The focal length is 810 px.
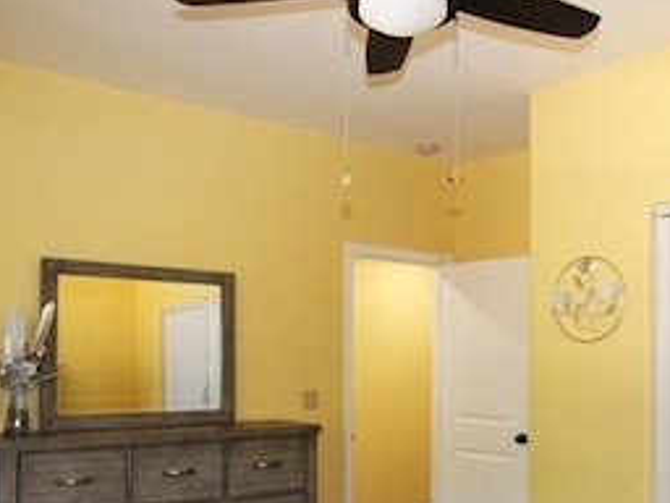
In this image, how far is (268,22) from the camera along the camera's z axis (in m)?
3.32

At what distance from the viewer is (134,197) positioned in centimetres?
419

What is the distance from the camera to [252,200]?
4569 millimetres

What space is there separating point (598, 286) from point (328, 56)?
159 centimetres

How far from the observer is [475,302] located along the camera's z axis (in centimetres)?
506

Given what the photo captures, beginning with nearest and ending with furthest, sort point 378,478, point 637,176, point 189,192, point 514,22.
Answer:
point 514,22 → point 637,176 → point 189,192 → point 378,478

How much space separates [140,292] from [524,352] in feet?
7.16

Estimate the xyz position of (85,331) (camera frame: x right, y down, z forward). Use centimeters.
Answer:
(-116, 39, 393)

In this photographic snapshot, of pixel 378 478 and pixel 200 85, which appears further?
pixel 378 478

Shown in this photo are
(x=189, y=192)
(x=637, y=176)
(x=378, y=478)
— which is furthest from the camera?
(x=378, y=478)

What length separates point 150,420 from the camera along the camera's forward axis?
4.00 meters

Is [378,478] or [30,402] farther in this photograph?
[378,478]

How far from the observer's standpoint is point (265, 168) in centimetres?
464

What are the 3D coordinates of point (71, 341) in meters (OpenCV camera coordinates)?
(-1.21, 0.44, 3.89)

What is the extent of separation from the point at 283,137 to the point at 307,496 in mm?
2012

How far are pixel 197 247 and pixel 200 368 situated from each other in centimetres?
63

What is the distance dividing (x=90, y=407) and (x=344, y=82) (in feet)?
6.35

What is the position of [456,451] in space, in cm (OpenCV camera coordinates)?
(78, 128, 502)

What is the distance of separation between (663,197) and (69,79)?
2769mm

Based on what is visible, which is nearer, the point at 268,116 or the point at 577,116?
the point at 577,116

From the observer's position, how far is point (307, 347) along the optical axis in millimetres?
4656

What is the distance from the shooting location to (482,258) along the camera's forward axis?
5.19 meters

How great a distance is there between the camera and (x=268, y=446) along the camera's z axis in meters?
3.80
